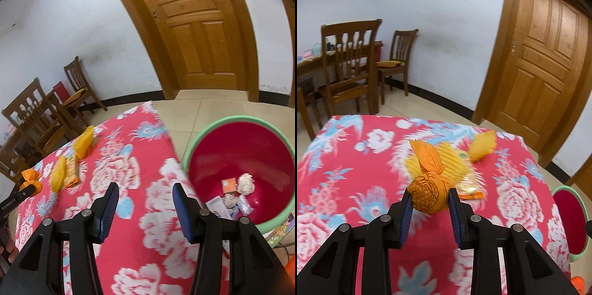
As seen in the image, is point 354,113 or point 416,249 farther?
point 354,113

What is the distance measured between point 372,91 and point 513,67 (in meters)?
1.433

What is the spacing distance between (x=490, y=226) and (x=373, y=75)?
1.356 meters

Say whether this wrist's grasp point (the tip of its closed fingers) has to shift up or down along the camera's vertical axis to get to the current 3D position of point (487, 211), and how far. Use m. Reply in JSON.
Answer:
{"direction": "down", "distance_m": 0.061}

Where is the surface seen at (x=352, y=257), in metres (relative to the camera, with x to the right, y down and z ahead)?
(-0.046, 0.057, 0.043)

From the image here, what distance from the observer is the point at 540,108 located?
119.3 cm

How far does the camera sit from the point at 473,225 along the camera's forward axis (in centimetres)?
7.2

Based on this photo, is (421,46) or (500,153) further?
(421,46)

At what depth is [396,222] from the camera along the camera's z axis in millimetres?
71

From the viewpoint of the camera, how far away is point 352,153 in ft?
0.746

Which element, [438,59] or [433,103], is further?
[433,103]

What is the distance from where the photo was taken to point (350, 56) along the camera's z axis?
0.614 m

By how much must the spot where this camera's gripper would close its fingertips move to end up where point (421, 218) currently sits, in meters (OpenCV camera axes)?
(-0.019, 0.056, 0.048)

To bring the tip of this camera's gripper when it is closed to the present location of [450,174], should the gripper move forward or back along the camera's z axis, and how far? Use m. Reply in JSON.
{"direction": "forward", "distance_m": 0.079}

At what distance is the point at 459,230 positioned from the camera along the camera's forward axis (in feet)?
0.234

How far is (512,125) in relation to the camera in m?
1.479

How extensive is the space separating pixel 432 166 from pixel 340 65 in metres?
0.983

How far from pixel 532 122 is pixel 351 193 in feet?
5.383

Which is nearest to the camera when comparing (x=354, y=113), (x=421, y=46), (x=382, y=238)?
(x=382, y=238)

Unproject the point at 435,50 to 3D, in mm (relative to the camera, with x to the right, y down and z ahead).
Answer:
(-73, -1114, 1323)

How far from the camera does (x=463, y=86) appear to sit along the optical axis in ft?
4.616

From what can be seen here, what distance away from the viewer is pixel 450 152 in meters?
0.231

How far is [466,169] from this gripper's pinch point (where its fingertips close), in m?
0.089

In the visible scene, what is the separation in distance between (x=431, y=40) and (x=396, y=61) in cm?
51.3

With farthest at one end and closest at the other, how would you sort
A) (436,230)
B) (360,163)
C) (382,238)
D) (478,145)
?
1. (478,145)
2. (360,163)
3. (436,230)
4. (382,238)

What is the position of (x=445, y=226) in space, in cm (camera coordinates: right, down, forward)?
(0.3, 11.0, 17.3)

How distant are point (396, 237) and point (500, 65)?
4.901 ft
